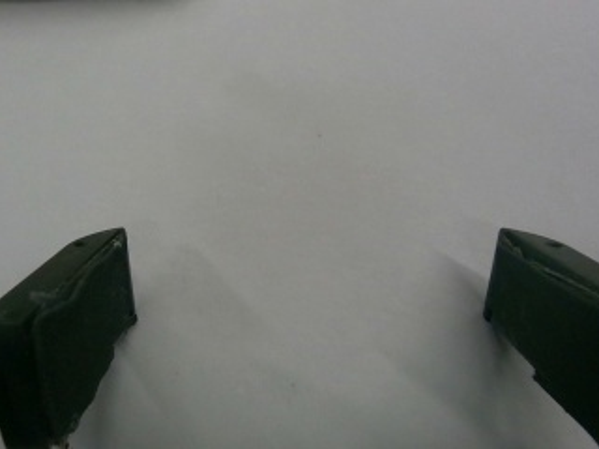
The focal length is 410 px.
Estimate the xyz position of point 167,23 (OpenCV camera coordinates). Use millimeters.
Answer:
(-49, -75, 148)

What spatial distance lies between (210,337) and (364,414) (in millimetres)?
39

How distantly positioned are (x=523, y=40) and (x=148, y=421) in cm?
17.3

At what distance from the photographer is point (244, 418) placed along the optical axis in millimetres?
90

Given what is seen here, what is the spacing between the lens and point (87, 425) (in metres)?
0.087

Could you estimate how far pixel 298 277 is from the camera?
10.6 centimetres

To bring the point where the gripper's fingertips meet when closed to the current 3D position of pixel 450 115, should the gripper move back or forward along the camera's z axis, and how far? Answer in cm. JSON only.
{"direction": "forward", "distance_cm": 2.1}

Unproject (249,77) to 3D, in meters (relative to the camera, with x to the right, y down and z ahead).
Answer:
(-0.017, -0.050, 0.137)

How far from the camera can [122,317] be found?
0.084 m

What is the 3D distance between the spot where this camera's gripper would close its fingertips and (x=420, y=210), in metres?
0.035

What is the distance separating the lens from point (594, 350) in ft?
0.209

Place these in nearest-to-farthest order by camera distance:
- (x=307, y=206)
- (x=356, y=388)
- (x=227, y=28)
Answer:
(x=356, y=388) < (x=307, y=206) < (x=227, y=28)

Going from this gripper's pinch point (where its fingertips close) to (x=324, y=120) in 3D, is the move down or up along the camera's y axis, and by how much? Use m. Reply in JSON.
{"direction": "up", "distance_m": 0.042}

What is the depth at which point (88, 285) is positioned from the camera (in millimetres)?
69

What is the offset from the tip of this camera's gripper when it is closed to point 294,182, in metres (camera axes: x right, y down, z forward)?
(-0.003, -0.021, 0.006)

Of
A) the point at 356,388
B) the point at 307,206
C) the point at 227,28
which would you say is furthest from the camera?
the point at 227,28

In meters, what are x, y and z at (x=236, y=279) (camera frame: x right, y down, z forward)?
(-0.016, 0.014, 0.104)

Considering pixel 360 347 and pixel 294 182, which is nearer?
pixel 360 347

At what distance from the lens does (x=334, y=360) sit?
97 millimetres

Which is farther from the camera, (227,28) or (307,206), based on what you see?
(227,28)

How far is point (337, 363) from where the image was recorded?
0.096 meters

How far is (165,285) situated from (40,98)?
8.2 centimetres

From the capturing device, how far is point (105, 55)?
0.457ft

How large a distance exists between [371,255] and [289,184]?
31mm

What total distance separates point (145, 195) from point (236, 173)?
27mm

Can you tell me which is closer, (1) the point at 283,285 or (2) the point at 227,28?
(1) the point at 283,285

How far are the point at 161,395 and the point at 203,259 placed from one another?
0.113ft
